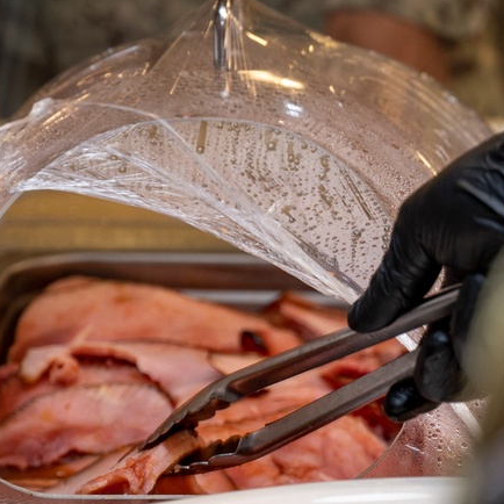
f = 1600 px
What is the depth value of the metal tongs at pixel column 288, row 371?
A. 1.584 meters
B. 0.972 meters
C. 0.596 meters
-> B
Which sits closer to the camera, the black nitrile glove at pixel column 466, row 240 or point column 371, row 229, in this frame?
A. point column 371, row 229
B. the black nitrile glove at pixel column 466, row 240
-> B
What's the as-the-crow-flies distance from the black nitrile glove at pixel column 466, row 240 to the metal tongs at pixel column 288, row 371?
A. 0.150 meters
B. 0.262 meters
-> A
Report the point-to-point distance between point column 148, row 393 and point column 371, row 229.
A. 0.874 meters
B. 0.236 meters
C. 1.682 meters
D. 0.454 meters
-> B
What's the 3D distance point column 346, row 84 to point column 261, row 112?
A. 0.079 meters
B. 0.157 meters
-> A
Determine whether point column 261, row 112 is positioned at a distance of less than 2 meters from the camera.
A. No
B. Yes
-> B
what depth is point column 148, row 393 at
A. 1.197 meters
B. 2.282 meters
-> A
